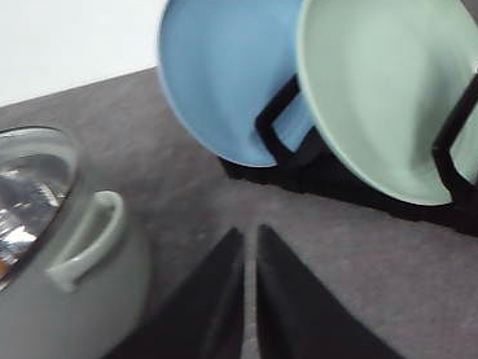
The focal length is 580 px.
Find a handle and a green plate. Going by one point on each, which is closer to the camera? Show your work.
Handle: at (83, 253), depth ≈ 37.9 cm
Green plate: at (390, 48), depth ≈ 47.8 cm
Comparison: 37.9 < 47.8
Answer: handle
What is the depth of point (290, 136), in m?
0.555
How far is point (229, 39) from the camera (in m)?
0.565
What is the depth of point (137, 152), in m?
0.701
